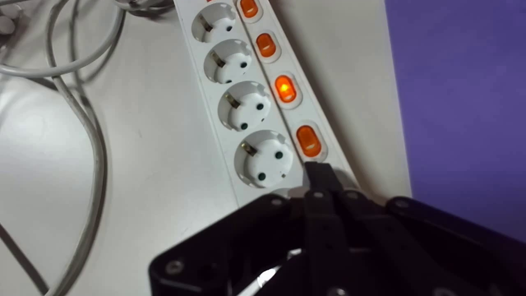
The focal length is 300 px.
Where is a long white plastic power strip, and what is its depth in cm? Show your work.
Pixel: (276, 122)
Opposite edges: (206, 110), (307, 80)
Apparent span = sqrt((307 - 206)^2 + (110 - 80)^2) = 105 px
True span: about 6.9 cm
Depth = focal length * true span / apparent span = 300 * 6.9 / 105 = 19.7 cm
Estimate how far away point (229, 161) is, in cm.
18.6
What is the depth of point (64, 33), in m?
0.360
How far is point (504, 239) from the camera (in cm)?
10.0
